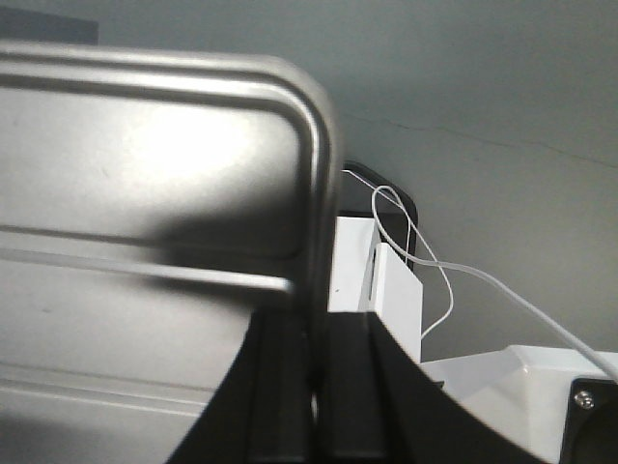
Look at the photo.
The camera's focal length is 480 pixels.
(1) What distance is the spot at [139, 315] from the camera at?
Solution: Roughly 13.1 cm
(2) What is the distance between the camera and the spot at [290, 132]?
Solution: Roughly 11.6 cm
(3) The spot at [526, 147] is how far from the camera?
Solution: Roughly 91.9 cm
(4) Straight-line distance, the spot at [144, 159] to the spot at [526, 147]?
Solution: Roughly 92.8 cm
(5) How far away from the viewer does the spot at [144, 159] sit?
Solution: Roughly 12.2 cm
